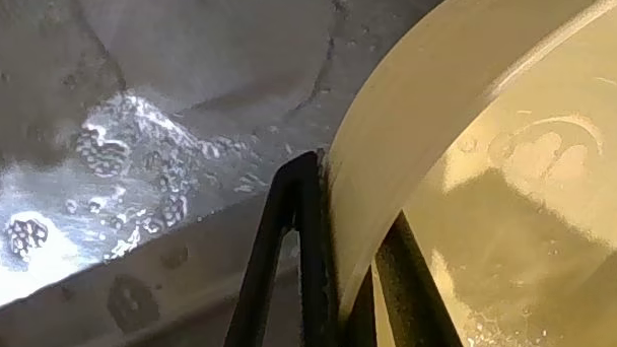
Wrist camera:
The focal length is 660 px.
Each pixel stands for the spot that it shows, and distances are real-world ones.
The segment joining the point at (163, 43) and the point at (598, 152) has a length of 11.8 inches.
The segment joining the point at (150, 172) and the point at (192, 212) has a length of 1.4 inches.
The segment joining the point at (601, 252) and the point at (55, 181) has a length of 12.1 inches.
Along the camera's viewing axis, the point at (601, 252) is 6.8 inches out.
Of the point at (150, 333) and the point at (598, 152), the one with the larger depth is the point at (150, 333).
Relative to the camera, the point at (150, 172) sits at a depth of 15.8 inches.
The point at (192, 212) lies at roughly 16.1 inches from the camera.
The range from the camera to the point at (55, 181) is 15.0 inches.
